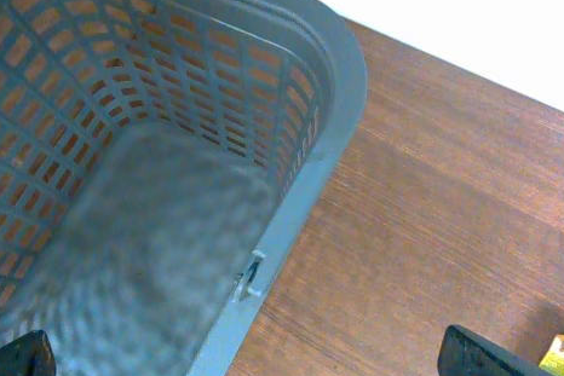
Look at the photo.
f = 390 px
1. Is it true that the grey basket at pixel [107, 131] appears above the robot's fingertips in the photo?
yes
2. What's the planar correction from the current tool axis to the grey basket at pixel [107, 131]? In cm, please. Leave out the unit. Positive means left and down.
[17.4, 5.0]
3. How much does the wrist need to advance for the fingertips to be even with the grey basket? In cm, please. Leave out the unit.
40.2
